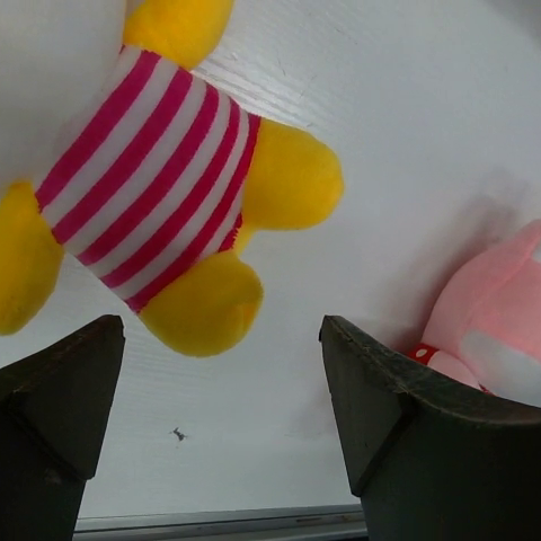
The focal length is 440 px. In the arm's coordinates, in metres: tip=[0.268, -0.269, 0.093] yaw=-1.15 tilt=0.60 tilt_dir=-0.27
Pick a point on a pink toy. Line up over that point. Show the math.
Pink toy: at (510, 329)
Spot straight below the gripper: (221, 324)
Error right in the picture ~ 0.177 m
Error up in the picture ~ -0.054 m
Picture right, in the arm's axes = (cos(yaw), sin(yaw)) = (cos(-1.15), sin(-1.15)) = (0.408, -0.913)
Picture up, in the arm's axes = (-sin(yaw), cos(yaw)) = (0.913, 0.408)
Move = error right * picture right + error up * picture up = 0.177 * (0.408, -0.913) + (-0.054) * (0.913, 0.408) = (0.023, -0.184) m
Goal = tip + move = (0.268, -0.269) + (0.023, -0.184) = (0.291, -0.453) m
Length of the move = sqrt(0.023**2 + (-0.184)**2) = 0.185 m
Lined up before moving (within 0.02 m)? 0.185 >= 0.02, so no
